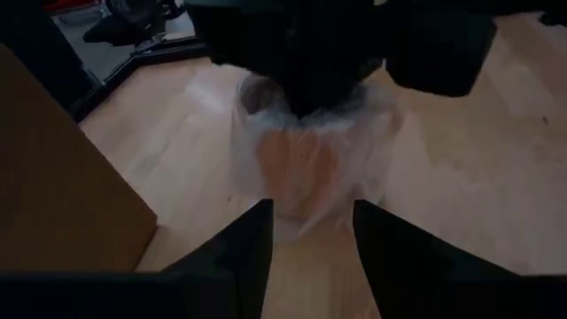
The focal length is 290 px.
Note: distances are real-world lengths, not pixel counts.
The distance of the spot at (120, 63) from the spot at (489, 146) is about 0.65 m.
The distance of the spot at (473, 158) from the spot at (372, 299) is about 0.16 m.
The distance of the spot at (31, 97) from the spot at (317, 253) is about 0.21 m.
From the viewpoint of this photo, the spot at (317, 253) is 0.23 m away.
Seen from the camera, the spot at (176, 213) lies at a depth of 0.29 m.
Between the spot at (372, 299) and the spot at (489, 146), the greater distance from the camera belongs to the spot at (489, 146).
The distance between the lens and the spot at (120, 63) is 0.59 m.
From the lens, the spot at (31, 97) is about 0.17 m away.
